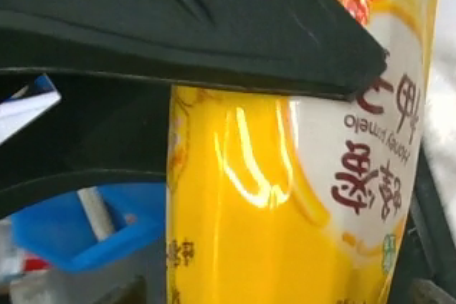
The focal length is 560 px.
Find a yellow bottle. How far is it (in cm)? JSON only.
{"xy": [290, 191], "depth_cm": 11.8}
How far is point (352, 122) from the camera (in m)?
0.119
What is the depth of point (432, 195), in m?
0.457
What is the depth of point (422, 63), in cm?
13.5
